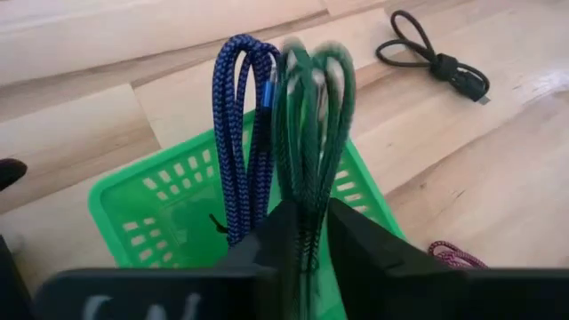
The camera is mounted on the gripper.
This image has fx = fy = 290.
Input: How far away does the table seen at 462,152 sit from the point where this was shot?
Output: 24.1 centimeters
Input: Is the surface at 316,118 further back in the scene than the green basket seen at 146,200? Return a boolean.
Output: false
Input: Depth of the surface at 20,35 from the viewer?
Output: 16.1 centimeters
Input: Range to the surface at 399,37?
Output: 24.1 centimeters
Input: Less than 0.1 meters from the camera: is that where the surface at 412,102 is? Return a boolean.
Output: false
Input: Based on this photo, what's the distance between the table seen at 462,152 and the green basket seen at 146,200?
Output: 24.1 centimeters
